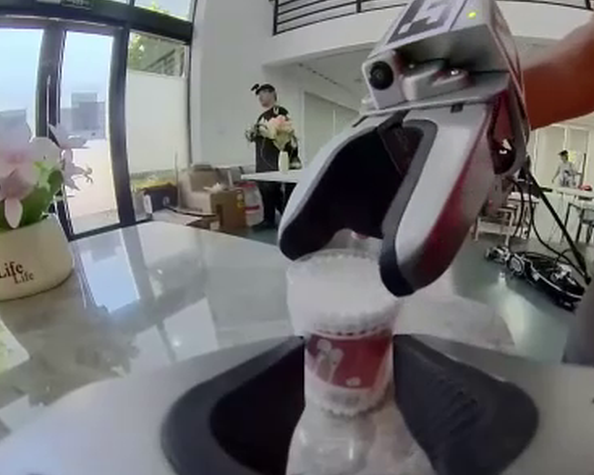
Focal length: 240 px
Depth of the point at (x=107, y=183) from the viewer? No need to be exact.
2.37 m

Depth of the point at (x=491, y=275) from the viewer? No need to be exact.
1.48 m

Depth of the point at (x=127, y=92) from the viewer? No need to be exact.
2.24 m

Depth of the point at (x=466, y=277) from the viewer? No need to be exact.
1.55 m

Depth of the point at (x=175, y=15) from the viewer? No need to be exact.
2.28 m

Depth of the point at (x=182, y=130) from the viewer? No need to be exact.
2.90 m

